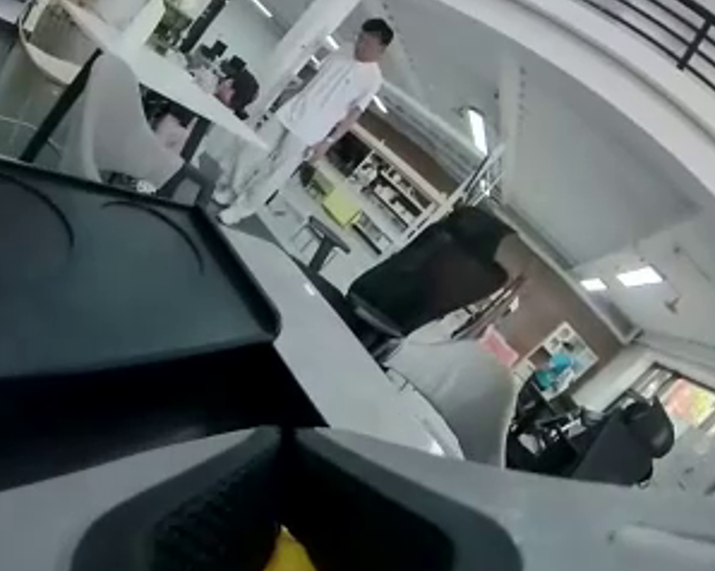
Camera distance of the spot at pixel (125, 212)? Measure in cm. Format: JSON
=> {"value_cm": 21.6}
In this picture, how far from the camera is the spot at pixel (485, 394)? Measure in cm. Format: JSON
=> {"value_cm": 118.4}
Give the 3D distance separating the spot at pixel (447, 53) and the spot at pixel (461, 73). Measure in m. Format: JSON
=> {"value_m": 0.296}
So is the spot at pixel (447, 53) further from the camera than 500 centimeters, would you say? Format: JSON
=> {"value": false}
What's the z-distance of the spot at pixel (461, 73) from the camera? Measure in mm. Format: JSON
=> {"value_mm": 3972}
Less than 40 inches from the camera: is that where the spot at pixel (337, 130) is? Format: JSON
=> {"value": false}
